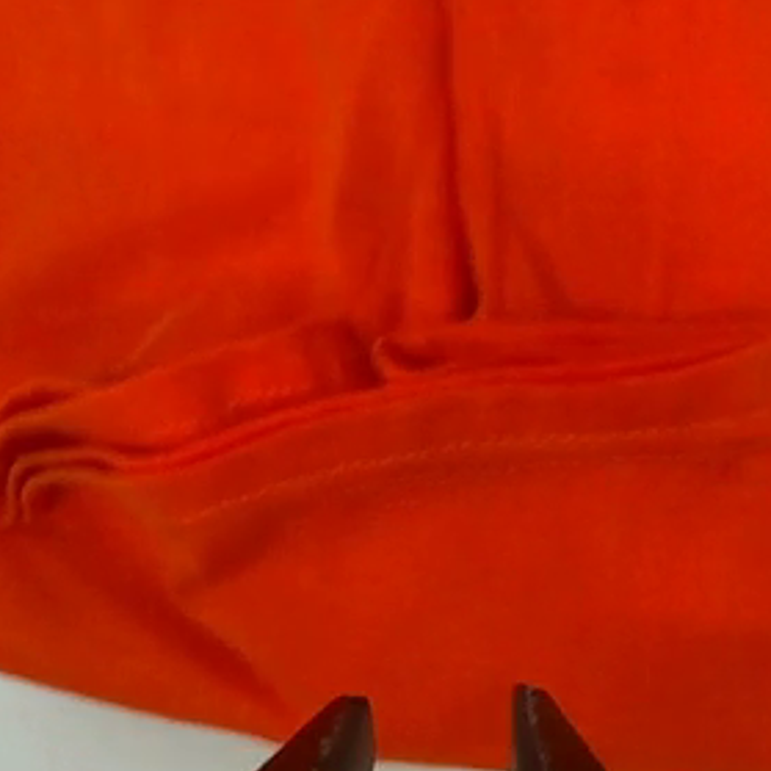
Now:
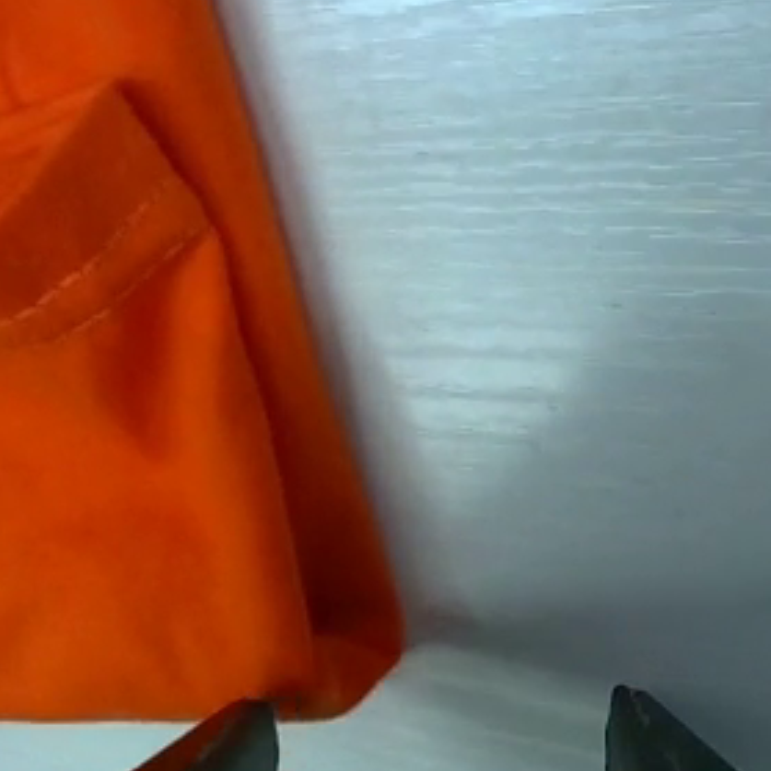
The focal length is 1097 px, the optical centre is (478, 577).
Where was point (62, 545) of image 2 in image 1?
[586, 621]
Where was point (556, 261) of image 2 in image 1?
out of view
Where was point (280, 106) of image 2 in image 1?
out of view
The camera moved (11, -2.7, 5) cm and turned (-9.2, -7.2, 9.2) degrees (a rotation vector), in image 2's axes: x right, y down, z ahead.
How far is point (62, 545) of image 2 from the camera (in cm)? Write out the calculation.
Same point in image 1: (586, 621)
Lens distortion: small
With the camera's turn undone = (586, 621) rotated by (9.2, 7.2, -9.2) degrees = (720, 414)
Disparity in x = 720 - 62 = 658 px
Pixels from centre = 720 - 478 = 242 px
Depth = (focal length * move right - pixels from centre * move ahead) / disparity = (1097 * 11 - 242 * 5) / 658 = (12067 - 1210) / 658 = 10857 / 658 = 16.5 cm
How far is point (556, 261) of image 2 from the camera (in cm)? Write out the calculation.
Same point in image 1: out of view, so can't triangulate
Estimated depth ≈ 12.4 cm
